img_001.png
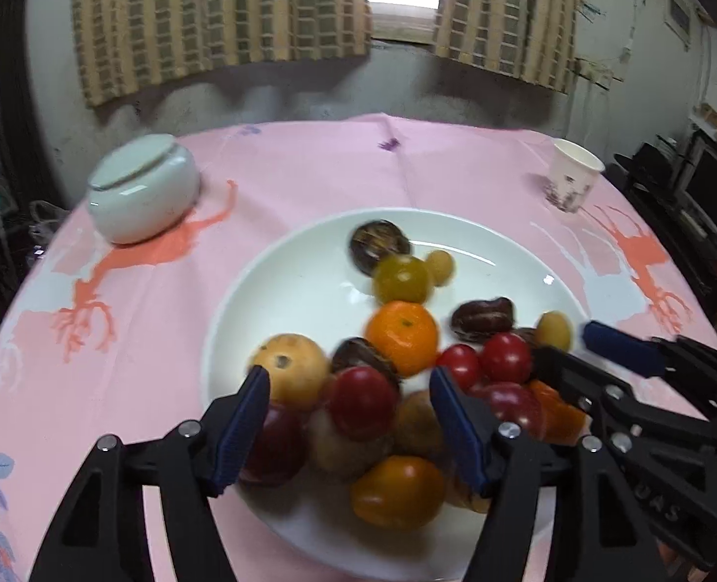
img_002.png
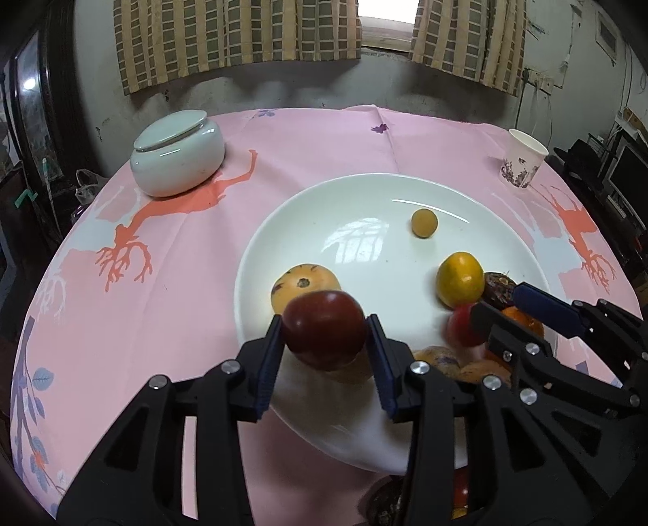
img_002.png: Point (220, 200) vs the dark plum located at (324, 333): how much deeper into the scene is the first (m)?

0.163

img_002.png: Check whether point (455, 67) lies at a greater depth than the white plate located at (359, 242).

yes

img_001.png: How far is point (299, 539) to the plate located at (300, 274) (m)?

0.173

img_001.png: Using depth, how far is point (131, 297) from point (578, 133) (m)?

1.338

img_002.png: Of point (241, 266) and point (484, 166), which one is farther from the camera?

point (484, 166)

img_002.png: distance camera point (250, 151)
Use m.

0.318

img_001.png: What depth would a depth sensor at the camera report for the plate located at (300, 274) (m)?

0.220

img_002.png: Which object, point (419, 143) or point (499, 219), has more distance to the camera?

point (419, 143)

